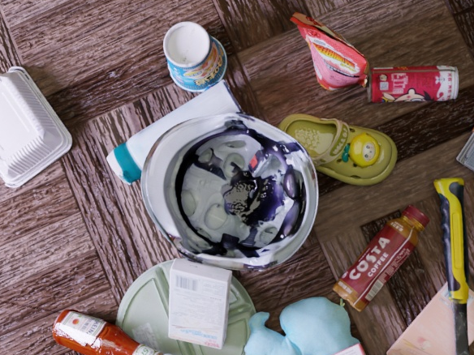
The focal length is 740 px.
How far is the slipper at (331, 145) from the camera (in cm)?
113.5
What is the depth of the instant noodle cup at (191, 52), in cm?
115.5
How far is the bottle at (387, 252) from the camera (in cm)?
112.3
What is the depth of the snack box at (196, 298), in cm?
108.3
